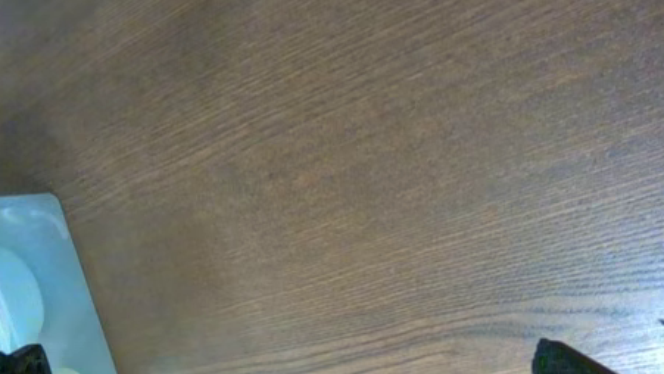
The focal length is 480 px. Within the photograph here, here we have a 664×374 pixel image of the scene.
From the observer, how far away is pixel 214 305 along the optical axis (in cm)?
34.1

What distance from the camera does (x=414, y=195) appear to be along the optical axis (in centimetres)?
29.9

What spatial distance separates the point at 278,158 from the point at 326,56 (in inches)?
2.81

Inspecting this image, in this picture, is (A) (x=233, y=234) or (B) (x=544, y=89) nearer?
(B) (x=544, y=89)

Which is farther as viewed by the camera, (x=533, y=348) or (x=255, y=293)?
(x=255, y=293)

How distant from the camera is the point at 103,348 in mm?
364

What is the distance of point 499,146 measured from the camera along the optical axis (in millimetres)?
285

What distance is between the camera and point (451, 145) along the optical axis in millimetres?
291

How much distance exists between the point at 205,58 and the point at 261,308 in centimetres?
17.8

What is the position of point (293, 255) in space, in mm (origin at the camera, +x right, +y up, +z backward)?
(-26, -46, -322)

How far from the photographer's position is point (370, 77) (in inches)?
11.66

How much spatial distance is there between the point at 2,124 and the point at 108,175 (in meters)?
0.111

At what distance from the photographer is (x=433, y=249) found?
11.84 inches

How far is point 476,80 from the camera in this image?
0.931 ft

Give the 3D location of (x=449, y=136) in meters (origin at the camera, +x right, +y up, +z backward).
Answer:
(0.068, 0.030, -0.291)

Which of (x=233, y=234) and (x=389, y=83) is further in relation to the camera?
(x=233, y=234)

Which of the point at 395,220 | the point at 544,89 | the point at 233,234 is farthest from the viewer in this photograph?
the point at 233,234

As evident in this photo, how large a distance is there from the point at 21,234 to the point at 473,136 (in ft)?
1.023

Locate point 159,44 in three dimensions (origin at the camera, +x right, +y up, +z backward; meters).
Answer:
(-0.121, 0.100, -0.325)

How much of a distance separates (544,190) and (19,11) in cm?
39.3

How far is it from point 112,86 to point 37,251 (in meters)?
0.134

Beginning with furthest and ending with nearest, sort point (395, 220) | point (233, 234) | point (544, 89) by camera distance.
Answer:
point (233, 234) > point (395, 220) > point (544, 89)

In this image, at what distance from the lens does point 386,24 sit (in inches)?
11.44
